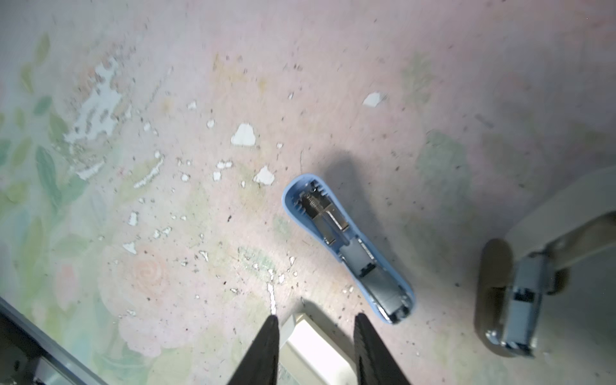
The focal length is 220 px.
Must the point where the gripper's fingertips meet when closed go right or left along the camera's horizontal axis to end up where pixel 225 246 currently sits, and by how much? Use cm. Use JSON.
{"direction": "left", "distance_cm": 7.0}

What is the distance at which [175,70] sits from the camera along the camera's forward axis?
0.608 ft

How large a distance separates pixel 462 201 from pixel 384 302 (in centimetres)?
8.1

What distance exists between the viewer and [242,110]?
173 millimetres

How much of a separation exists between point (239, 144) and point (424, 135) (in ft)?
0.448

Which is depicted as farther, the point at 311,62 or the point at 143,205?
the point at 143,205

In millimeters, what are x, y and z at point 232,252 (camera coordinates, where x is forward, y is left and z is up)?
(175, 65, -39)

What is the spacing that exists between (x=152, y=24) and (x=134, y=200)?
0.477 feet

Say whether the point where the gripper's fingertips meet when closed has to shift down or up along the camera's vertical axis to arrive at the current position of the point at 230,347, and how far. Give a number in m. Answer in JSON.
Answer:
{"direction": "down", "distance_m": 0.060}

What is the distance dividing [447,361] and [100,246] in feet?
0.987

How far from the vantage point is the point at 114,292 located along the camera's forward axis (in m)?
0.200

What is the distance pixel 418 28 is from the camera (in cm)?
14.6

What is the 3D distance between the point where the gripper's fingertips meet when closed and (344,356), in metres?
0.086

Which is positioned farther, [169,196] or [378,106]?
[169,196]

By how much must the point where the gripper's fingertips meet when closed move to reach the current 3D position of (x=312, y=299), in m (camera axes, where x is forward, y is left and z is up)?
(0.068, -0.001, -0.018)

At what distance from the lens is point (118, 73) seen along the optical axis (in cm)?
19.7

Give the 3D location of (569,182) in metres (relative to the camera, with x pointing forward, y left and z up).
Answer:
(0.130, -0.154, 0.011)

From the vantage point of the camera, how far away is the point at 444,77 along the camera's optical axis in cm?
14.3

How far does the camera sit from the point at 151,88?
190mm

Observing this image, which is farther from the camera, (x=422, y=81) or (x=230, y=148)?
(x=230, y=148)

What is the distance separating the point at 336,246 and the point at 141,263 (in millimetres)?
175

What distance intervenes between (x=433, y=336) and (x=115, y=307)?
269mm

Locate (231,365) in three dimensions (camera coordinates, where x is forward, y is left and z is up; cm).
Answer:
(17.6, 6.6, -12.4)

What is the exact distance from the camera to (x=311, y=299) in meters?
0.162

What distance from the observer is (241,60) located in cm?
17.3
